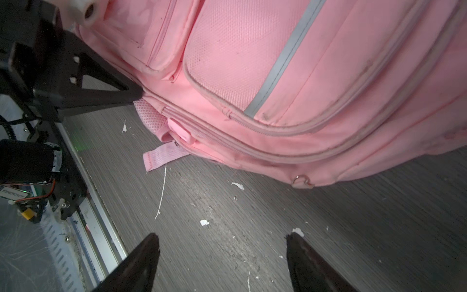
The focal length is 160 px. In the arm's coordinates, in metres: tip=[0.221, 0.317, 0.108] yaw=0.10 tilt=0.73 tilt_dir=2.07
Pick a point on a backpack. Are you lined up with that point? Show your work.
Backpack: pixel (309, 92)
Spot straight below the gripper: (260, 213)
Offset right in the picture ≈ 0.047 m
Offset up in the picture ≈ 0.089 m
Picture right, in the arm's axes = (cos(yaw), sin(yaw)) = (cos(0.10), sin(0.10)) = (0.995, 0.100)
Picture up, in the arm's axes = (-sin(yaw), cos(yaw)) = (-0.100, 0.995)
Move = offset right × picture right + offset up × picture up = 0.047 × (0.995, 0.100) + 0.089 × (-0.100, 0.995) = (0.038, 0.093) m
Target = tip + move = (0.221, 0.317) + (0.038, 0.093) = (0.259, 0.410) m
Length of the move = √(0.038² + 0.093²) = 0.100 m
Lined up (within 0.02 m)? 0.100 ≥ 0.02, so no
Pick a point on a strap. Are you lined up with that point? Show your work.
Strap: pixel (171, 151)
Spot straight below the gripper: (260, 213)
Offset right in the picture ≈ -0.123 m
Offset up in the picture ≈ 0.072 m
Picture right, in the arm's axes = (cos(yaw), sin(yaw)) = (cos(0.10), sin(0.10)) = (0.995, 0.100)
Picture up, in the arm's axes = (-sin(yaw), cos(yaw)) = (-0.100, 0.995)
Move = offset right × picture right + offset up × picture up = -0.123 × (0.995, 0.100) + 0.072 × (-0.100, 0.995) = (-0.130, 0.059) m
Target = tip + move = (0.221, 0.317) + (-0.130, 0.059) = (0.091, 0.376) m
Length of the move = √((-0.130)² + 0.059²) = 0.143 m
Lined up (within 0.02 m)? 0.143 ≥ 0.02, so no
